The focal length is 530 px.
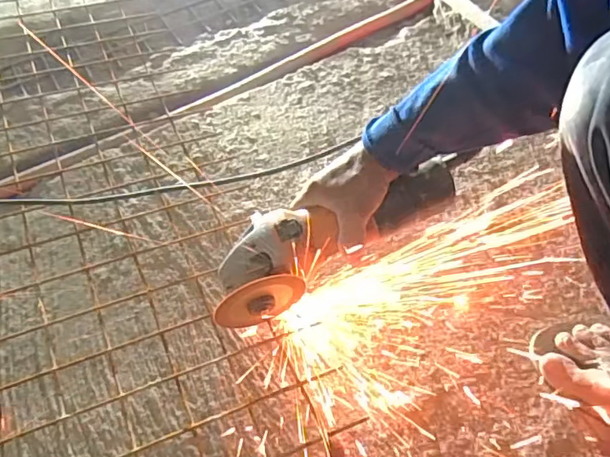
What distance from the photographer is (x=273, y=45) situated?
0.91m

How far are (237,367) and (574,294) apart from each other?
405 millimetres

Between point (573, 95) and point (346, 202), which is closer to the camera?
point (573, 95)

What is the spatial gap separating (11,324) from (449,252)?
54.3 centimetres

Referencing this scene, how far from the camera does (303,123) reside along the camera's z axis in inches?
32.04

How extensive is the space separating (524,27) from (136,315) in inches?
19.91

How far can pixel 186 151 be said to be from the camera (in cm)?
77.8

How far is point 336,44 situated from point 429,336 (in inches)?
21.57

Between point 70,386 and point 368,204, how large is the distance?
386 mm

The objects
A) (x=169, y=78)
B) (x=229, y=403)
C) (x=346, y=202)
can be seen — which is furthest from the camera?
(x=169, y=78)

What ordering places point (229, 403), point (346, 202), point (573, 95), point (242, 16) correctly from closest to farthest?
point (573, 95) → point (346, 202) → point (229, 403) → point (242, 16)

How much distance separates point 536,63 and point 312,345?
358 millimetres

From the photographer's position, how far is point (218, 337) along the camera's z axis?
2.016ft

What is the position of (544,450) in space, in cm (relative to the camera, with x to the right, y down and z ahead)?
(24.2, 22.5, 55.1)

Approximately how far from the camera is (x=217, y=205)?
2.387ft

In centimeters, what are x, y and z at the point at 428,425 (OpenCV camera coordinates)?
(12.8, 20.6, 56.2)

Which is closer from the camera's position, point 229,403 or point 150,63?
point 229,403

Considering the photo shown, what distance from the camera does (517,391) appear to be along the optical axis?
1.922ft

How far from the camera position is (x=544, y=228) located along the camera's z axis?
0.70 m

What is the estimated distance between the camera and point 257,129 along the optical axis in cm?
80.5

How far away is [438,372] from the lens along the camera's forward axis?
596mm

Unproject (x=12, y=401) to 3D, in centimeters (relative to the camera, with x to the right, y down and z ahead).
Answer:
(-32.2, 19.0, 57.0)

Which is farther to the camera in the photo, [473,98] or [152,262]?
[152,262]
